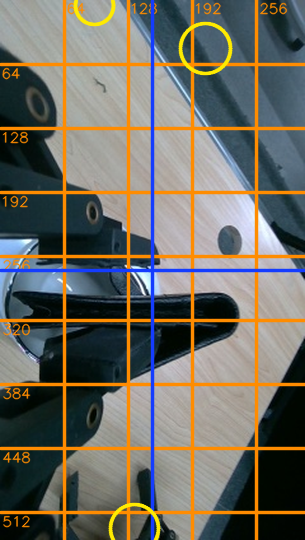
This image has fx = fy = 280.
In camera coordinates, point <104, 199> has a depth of 13.0 inches.
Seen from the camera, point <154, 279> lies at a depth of 9.2 inches.
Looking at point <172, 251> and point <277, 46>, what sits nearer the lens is point <172, 251>.
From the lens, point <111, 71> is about 13.2 inches away.
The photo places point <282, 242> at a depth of 55.1 inches.
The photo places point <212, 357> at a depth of 16.0 inches.
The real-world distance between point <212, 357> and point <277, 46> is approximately 65.5 inches.
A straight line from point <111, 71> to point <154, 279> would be 10.8 inches long.
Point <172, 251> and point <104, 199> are 4.4 inches apart.
